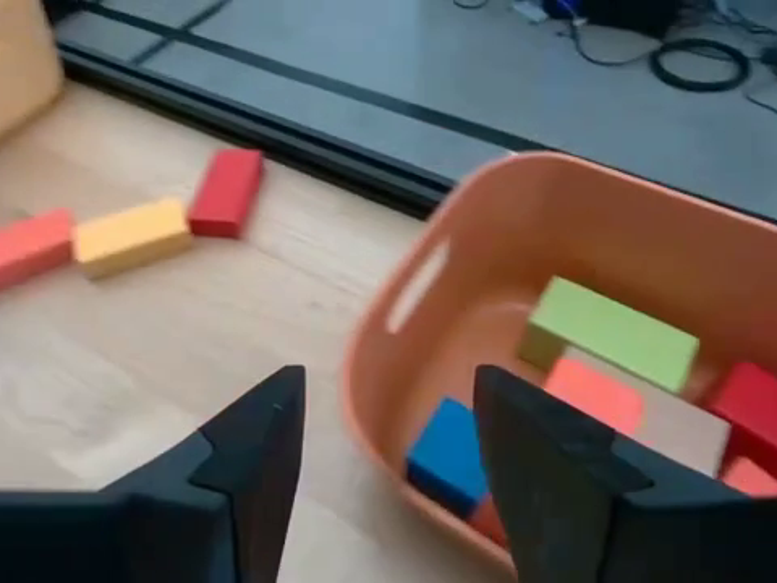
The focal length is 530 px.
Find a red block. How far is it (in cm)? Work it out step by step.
Location: (227, 195)
Endpoints: (203, 182), (253, 204)
Size in pixels = √((253 - 203)² + (204 - 182)²) = 55 px
Real size ≈ 3.3 cm
Distance = focal length × real size / size in pixels = 530 × 3.3 / 55 = 31.8 cm
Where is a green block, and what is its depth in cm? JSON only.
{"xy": [580, 318], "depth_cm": 21.9}
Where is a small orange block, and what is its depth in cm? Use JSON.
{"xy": [748, 476], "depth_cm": 17.5}
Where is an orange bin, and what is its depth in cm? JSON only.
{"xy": [551, 216], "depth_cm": 22.4}
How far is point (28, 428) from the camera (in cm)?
23.9
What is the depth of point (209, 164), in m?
0.317
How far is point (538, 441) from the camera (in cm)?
7.7
